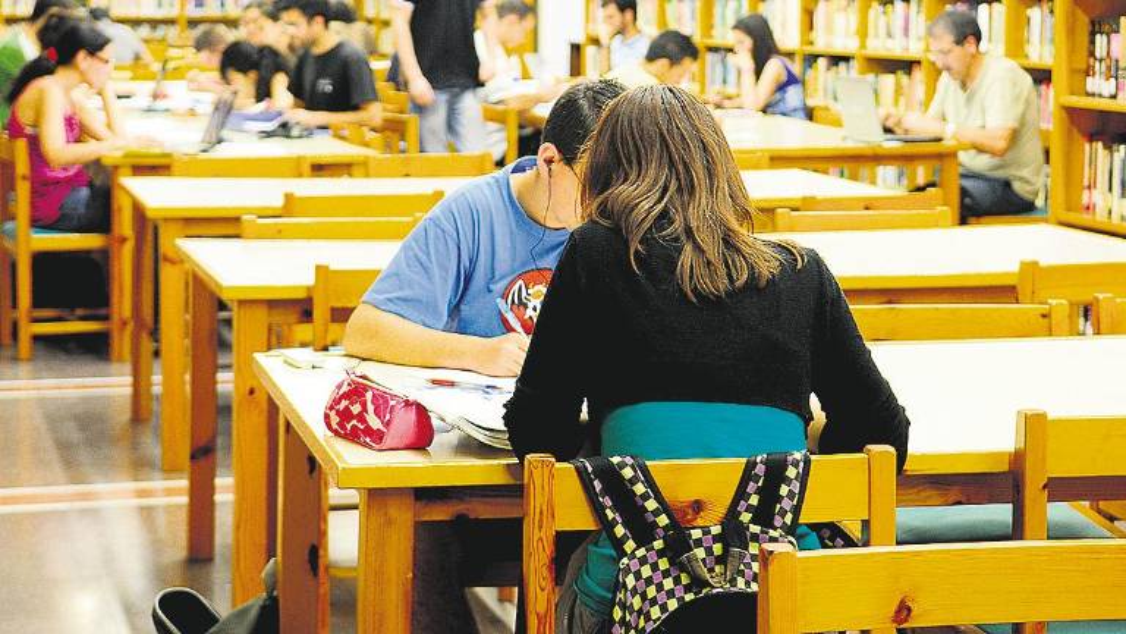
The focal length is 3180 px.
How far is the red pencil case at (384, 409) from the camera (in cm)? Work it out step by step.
Edge pixels: (329, 397), (431, 444)
Actual size ≈ 13.2 cm
Size in pixels = √((431 - 329)² + (444 - 397)²) = 112 px
Depth = focal length · actual size / size in pixels = 3180 · 13.2 / 112 = 374.8 cm
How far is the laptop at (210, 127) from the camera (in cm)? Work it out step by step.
Edge pixels: (176, 152), (234, 94)
Actual size ≈ 28.5 cm
Size in pixels = √((234 - 176)² + (152 - 94)²) = 82 px
Depth = focal length · actual size / size in pixels = 3180 · 28.5 / 82 = 1105.2 cm
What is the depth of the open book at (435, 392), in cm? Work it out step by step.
Edge pixels: (354, 370), (511, 396)
Actual size ≈ 20.6 cm
Size in pixels = √((511 - 354)² + (396 - 370)²) = 159 px
Depth = focal length · actual size / size in pixels = 3180 · 20.6 / 159 = 412.0 cm
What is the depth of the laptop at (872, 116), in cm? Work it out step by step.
Edge pixels: (844, 134), (932, 134)
Actual size ≈ 31.4 cm
Size in pixels = 932 - 844 = 88 px
Depth = focal length · actual size / size in pixels = 3180 · 31.4 / 88 = 1134.7 cm
